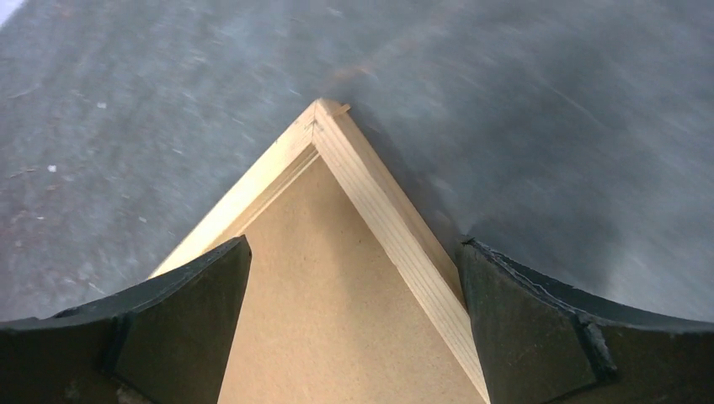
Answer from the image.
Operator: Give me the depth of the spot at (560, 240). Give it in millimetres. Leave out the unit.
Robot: 138
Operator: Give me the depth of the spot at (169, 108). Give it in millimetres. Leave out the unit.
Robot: 240
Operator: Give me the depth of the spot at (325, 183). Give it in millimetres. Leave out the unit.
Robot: 176
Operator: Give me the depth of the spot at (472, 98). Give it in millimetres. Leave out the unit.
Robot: 150
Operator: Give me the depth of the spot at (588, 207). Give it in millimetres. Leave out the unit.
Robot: 133
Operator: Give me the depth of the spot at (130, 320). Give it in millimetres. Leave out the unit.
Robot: 71
